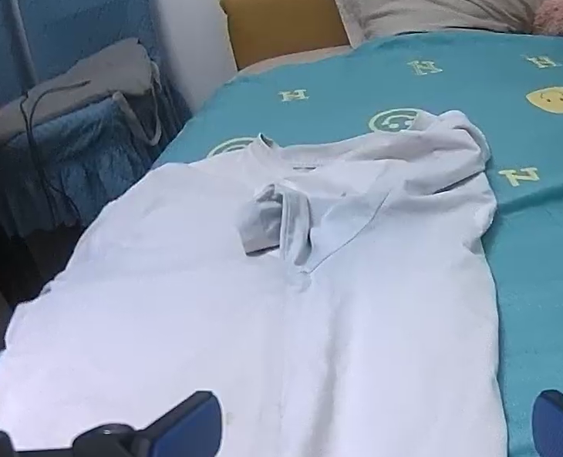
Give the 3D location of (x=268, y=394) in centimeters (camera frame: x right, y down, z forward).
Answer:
(-0.9, 9.8, 33.1)

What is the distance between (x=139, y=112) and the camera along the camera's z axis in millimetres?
1100

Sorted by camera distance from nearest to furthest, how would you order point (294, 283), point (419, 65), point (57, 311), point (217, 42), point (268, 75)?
point (294, 283) < point (57, 311) < point (419, 65) < point (268, 75) < point (217, 42)

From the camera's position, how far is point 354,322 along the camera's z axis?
1.187 feet

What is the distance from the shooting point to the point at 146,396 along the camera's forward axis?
354 millimetres

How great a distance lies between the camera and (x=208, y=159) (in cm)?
63.0

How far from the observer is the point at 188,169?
607 mm

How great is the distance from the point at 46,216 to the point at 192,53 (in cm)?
52.4

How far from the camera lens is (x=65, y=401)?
37.1 centimetres

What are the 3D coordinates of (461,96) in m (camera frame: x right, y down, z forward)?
(0.227, -0.173, 0.701)

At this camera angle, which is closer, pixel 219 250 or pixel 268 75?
pixel 219 250

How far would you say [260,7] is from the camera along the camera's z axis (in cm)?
110.3

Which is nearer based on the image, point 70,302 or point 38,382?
point 38,382

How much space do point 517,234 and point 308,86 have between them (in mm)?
502

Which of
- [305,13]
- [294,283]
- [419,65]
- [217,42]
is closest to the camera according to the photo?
[294,283]

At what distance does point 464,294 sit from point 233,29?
0.945 meters

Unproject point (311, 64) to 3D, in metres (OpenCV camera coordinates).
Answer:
(0.045, -0.275, 0.936)

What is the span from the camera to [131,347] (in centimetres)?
40.1

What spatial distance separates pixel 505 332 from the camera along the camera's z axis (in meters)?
0.342

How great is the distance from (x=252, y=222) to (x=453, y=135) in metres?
0.191

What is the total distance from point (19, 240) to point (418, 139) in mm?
932

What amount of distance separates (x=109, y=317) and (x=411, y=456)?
0.881 ft
